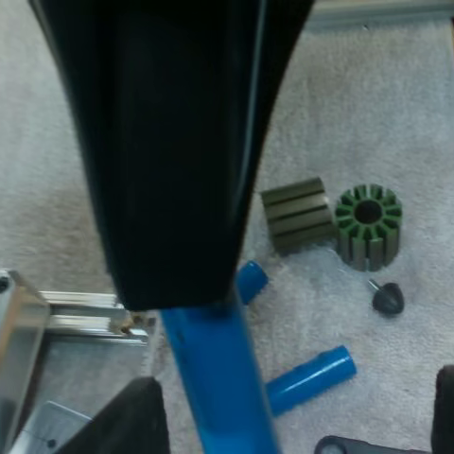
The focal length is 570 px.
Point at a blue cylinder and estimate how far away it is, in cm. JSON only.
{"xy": [332, 368], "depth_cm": 32.5}
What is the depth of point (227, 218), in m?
0.111
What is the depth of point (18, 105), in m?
0.478
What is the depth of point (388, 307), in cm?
33.9
